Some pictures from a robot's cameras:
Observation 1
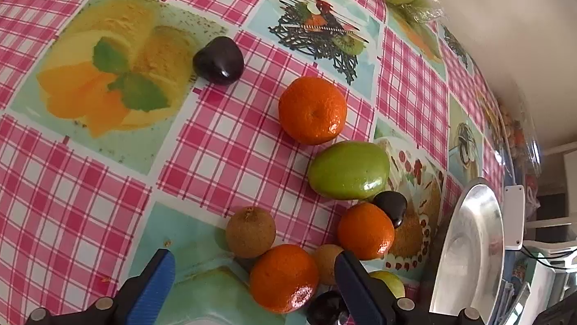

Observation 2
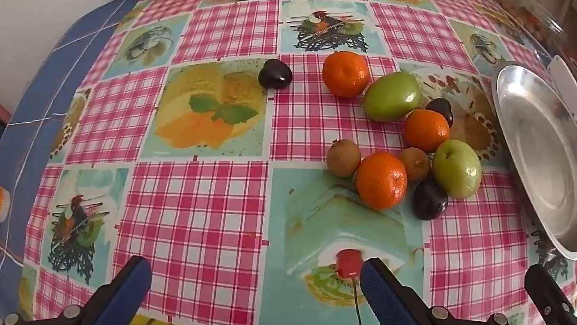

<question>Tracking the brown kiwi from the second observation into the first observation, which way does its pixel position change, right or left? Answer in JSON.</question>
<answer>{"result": "left"}</answer>
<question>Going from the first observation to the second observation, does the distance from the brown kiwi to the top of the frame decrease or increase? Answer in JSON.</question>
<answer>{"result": "decrease"}</answer>
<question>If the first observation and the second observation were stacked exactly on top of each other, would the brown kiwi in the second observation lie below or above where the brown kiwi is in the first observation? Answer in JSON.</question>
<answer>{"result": "above"}</answer>
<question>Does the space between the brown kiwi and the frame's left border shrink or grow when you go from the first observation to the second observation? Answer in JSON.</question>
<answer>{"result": "grow"}</answer>
